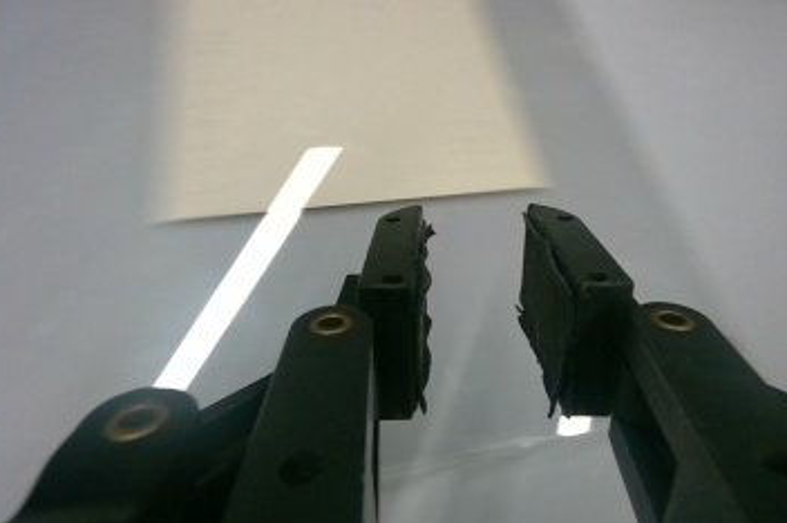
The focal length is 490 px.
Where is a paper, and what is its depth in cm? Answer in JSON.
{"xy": [374, 79], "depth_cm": 20.1}
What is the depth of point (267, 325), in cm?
14.6
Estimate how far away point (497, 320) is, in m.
0.158
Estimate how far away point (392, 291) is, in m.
0.081
